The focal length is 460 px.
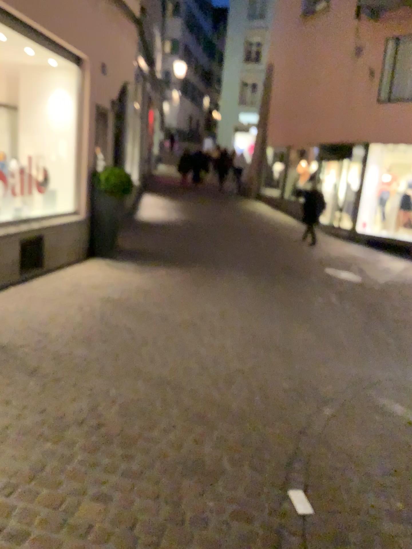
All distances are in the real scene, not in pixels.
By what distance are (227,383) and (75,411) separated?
126cm

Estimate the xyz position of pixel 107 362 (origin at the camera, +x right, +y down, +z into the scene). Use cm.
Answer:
(-73, 70, 342)

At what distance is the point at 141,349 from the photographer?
3848 mm

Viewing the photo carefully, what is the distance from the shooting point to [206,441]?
255 cm

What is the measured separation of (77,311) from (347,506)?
10.1 ft

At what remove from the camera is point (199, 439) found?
2.56 metres

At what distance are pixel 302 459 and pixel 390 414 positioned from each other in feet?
4.15

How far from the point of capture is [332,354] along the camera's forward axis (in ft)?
16.1

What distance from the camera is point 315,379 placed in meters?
4.02

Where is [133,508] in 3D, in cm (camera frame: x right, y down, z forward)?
(-30, 99, 191)

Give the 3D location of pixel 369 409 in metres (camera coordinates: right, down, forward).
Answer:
(1.25, 1.08, 3.53)

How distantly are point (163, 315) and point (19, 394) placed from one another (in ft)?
7.67

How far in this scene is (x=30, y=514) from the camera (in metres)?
1.79

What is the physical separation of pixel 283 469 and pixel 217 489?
452mm

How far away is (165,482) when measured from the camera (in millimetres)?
2121

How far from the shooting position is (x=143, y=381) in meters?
3.22

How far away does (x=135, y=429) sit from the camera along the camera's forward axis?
2.55 metres
